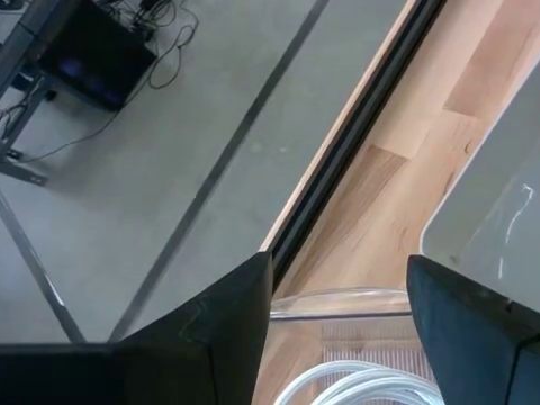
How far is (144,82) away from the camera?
245.1cm

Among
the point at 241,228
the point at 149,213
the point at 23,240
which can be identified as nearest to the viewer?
the point at 241,228

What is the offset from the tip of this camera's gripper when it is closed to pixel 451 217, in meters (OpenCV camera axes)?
(0.092, -0.011, 0.109)

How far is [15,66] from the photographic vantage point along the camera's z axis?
2.26 m

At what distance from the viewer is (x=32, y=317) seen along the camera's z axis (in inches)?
84.96

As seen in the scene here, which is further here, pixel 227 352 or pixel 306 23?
pixel 306 23

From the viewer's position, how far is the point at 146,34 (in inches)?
103.46

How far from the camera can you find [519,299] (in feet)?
0.73

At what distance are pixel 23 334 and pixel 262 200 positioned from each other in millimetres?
1629

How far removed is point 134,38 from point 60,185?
1067 mm

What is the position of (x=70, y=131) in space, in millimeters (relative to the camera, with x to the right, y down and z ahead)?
(-1402, -505, 2722)

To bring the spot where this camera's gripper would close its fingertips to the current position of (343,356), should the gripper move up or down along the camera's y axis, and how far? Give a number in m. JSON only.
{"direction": "down", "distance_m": 0.101}

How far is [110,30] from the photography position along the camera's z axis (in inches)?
89.96

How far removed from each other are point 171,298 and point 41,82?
1874 millimetres

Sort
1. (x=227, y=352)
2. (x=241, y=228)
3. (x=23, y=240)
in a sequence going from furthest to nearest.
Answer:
(x=23, y=240) > (x=241, y=228) > (x=227, y=352)

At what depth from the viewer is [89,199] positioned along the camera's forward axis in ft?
7.52

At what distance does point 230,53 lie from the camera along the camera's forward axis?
6.858 ft

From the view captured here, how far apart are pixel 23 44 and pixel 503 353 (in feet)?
8.98

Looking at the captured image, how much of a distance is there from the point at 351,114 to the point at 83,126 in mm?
2710

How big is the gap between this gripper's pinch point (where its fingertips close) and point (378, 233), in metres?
0.20

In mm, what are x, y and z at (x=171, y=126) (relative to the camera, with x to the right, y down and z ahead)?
(-549, -429, 2125)

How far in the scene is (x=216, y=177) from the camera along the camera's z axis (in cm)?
177.3

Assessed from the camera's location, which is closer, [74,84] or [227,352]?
[227,352]

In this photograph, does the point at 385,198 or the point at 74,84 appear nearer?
the point at 385,198

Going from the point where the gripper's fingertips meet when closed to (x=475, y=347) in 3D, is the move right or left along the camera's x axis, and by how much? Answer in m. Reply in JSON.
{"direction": "right", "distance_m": 0.019}

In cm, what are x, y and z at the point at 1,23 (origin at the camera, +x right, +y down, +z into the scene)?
(-171.6, -115.6, 253.1)

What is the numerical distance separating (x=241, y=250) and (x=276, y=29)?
1.21 metres
